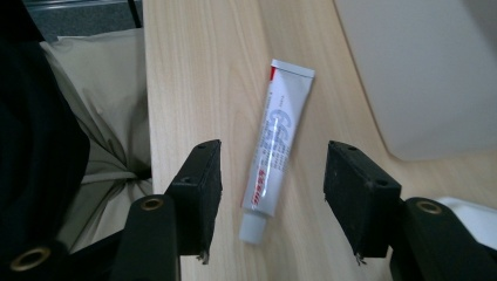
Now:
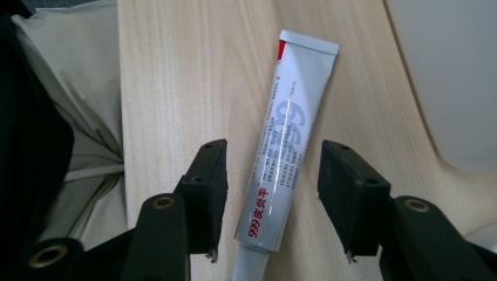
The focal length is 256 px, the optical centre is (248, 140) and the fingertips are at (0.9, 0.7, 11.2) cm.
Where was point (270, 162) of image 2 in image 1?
[266, 152]
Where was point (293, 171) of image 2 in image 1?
[283, 159]
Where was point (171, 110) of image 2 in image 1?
[188, 117]
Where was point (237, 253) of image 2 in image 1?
[243, 219]
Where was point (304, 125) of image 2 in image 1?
[290, 127]
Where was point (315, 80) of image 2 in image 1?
[298, 95]
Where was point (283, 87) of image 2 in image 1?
[274, 99]
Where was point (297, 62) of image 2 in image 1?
[284, 82]
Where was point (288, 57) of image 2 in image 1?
[278, 79]
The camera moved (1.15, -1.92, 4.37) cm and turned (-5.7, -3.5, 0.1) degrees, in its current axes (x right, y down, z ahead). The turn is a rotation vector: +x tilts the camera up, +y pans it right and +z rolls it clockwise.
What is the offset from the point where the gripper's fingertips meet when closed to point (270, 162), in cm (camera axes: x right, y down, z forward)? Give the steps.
Match in image 1: (266, 152)
Lens distortion: small
Without the rotation = (266, 152) rotated by (5.7, 3.5, -0.1) degrees = (282, 126)
Parallax in y = 126 - 162 = -36 px
Pixels from centre = 126 - 140 = -14 px
Depth = (focal length * move down - pixels from centre * move ahead) / parallax = (256 * (-1.92) - (-14) * 4.37) / (-36) = (-491.52 - (-61.18)) / (-36) = -430.34 / (-36) = 12.0 cm
Right of the camera = (x - centre x) * depth / focal length = (270 - 248) * 12.0 / 256 = 1.0 cm
Down from the camera = (y - centre y) * depth / focal length = (162 - 140) * 12.0 / 256 = 1.0 cm
From the fingertips = (right, down, depth) - fingertips = (1.0, 1.0, 12.0) - (0.9, 0.7, 11.2) = (0.1, 0.3, 0.8) cm
Between the fingers? maybe
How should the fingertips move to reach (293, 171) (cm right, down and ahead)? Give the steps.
Match in image 1: (283, 159)
Lens distortion: small
Without the rotation = (283, 159) rotated by (5.7, 3.5, -0.1) degrees = (299, 133)
Parallax in y = 133 - 171 = -38 px
Pixels from centre = 133 - 140 = -7 px
Depth = (focal length * move down - pixels from centre * move ahead) / parallax = (256 * (-1.92) - (-7) * 4.37) / (-38) = (-491.52 - (-30.59)) / (-38) = -460.93 / (-38) = 12.1 cm
Right of the camera = (x - centre x) * depth / focal length = (293 - 248) * 12.1 / 256 = 2.1 cm
Down from the camera = (y - centre y) * depth / focal length = (171 - 140) * 12.1 / 256 = 1.5 cm
From the fingertips = (right, down, depth) - fingertips = (2.1, 1.5, 12.1) - (0.9, 0.7, 11.2) = (1.2, 0.8, 0.9) cm
Between the fingers? maybe
